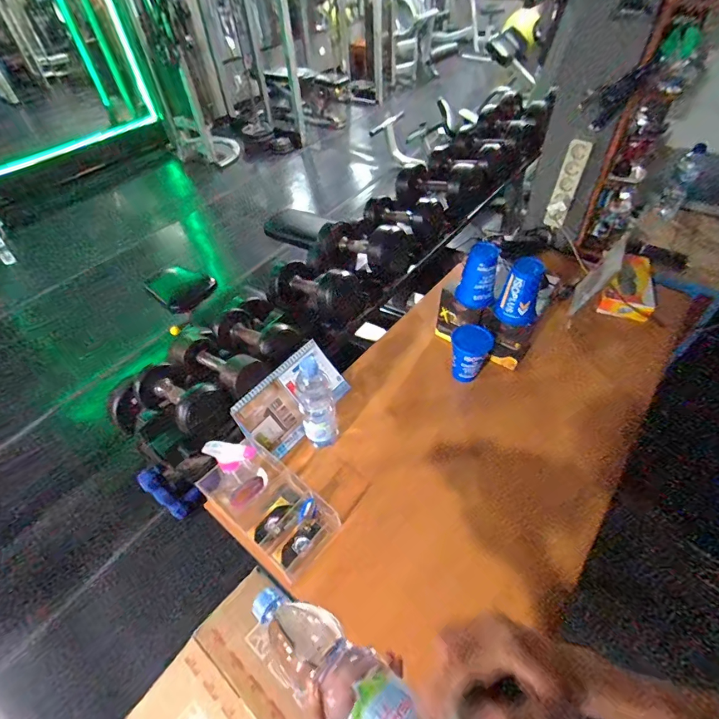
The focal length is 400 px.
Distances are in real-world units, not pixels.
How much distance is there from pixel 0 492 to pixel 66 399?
0.525 meters

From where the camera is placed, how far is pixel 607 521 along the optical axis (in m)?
0.719

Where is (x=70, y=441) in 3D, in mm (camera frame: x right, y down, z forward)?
(-1507, 425, 2104)

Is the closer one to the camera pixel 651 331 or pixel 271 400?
pixel 271 400

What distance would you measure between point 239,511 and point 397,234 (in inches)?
32.64

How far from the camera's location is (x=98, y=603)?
151.6 cm

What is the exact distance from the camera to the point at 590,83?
1.063 meters

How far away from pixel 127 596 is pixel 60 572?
34.3 cm

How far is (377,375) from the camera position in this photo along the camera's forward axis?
1023 mm

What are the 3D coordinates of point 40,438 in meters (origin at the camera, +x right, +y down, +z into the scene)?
(-1.692, 0.417, 2.138)

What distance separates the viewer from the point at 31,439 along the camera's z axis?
83.82 inches

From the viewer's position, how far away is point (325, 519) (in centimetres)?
74.4

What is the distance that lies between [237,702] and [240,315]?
0.794 metres

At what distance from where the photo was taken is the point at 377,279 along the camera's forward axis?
118.8 centimetres

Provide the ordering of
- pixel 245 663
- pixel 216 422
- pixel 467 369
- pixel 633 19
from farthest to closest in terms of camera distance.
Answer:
pixel 633 19
pixel 467 369
pixel 216 422
pixel 245 663

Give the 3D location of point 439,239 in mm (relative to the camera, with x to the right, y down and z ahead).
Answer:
(262, -393, 1321)

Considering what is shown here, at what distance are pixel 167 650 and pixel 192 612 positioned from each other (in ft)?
0.436

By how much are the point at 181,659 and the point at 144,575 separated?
108.8 cm

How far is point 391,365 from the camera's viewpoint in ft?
3.461

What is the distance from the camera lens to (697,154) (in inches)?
58.53

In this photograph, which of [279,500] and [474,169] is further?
[474,169]

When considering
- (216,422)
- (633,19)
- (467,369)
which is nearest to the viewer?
(216,422)

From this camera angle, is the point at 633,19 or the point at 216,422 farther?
the point at 633,19
